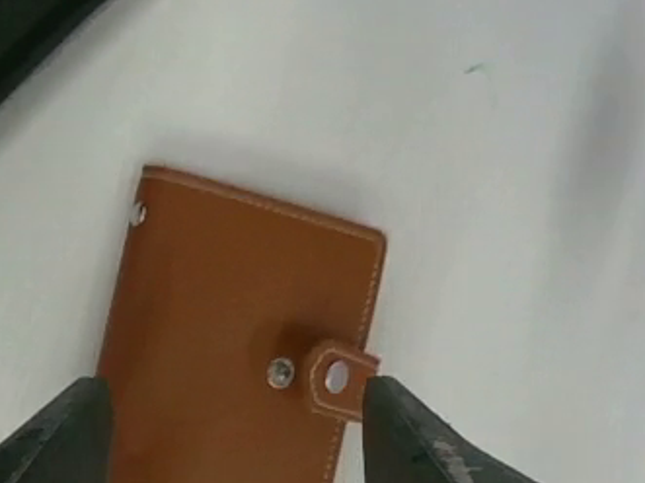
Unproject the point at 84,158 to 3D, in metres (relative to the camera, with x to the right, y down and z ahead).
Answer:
(-0.072, -0.025, 0.249)

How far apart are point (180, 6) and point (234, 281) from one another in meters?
0.088

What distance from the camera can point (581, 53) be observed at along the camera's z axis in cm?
32.6

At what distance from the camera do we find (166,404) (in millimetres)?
244

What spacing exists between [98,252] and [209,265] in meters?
0.034

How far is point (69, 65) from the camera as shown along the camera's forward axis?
250 mm

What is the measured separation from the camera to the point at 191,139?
26.3 cm

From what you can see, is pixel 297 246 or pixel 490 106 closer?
pixel 297 246

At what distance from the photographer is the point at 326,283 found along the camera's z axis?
0.262 m

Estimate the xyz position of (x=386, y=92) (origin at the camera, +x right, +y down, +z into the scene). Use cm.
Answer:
(2.1, -5.0, 29.2)

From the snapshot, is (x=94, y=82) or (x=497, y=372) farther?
(x=497, y=372)

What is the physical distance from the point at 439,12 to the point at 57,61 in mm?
133

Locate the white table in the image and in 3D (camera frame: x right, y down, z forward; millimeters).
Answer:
(616, 468), at (108, 85, 317)

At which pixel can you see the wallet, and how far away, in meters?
(242, 351), 0.252 meters

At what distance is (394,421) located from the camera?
12.2 cm

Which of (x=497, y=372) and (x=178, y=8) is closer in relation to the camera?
(x=178, y=8)

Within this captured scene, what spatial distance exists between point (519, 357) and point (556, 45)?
115 mm

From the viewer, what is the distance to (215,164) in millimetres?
265

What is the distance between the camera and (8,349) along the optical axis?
236 mm
